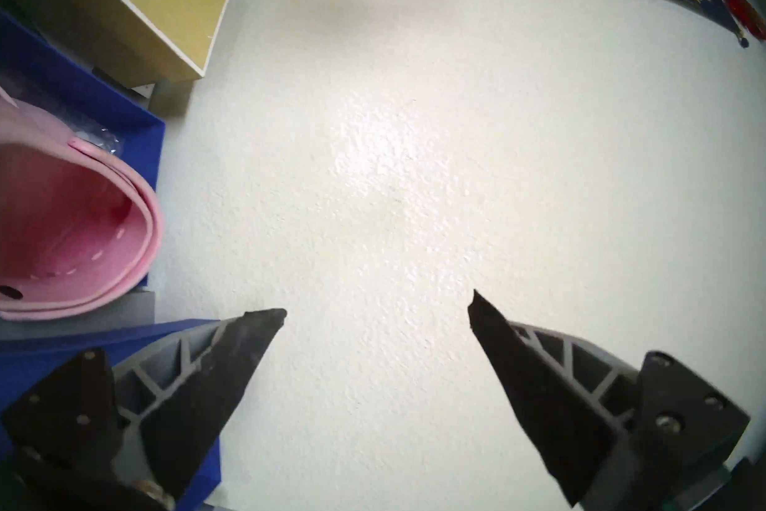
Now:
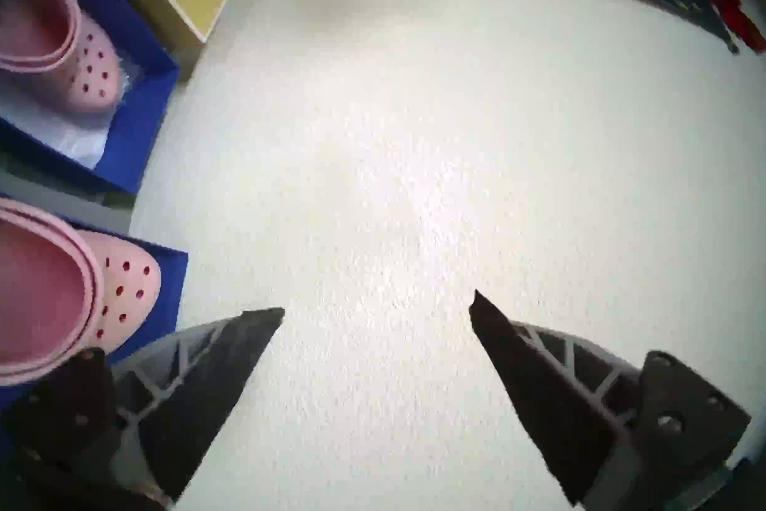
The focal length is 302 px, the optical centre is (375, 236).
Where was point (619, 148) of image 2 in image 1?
[652, 163]
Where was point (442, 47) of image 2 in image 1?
[464, 59]
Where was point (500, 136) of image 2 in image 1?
[536, 159]
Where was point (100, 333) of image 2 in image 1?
hidden
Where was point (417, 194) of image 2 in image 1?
[456, 229]
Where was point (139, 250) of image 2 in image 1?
hidden
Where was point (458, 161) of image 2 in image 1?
[495, 189]
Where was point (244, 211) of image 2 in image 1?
[274, 259]
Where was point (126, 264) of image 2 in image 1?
hidden
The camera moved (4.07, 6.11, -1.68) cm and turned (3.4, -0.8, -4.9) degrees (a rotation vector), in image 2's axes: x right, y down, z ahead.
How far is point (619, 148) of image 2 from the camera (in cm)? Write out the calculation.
In image 1: (652, 163)
Lens distortion: too large to triangulate
Depth ≈ 29.8 cm
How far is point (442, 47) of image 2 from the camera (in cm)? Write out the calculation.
In image 1: (464, 59)
Lens distortion: too large to triangulate
Depth ≈ 35.9 cm
